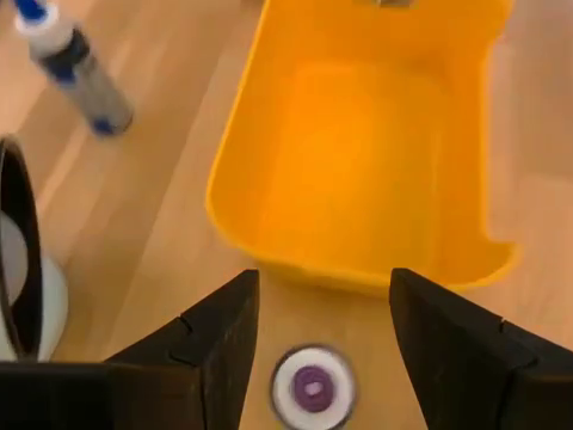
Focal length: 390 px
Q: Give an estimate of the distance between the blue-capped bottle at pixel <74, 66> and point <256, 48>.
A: Roughly 11.5 cm in a straight line.
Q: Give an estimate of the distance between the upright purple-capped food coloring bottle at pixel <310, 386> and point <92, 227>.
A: Roughly 17.8 cm in a straight line.
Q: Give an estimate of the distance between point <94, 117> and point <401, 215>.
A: Roughly 22.7 cm in a straight line.
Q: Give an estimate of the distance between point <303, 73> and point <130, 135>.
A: Roughly 14.4 cm in a straight line.
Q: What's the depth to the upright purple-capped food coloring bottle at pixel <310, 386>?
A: 21.6 cm.
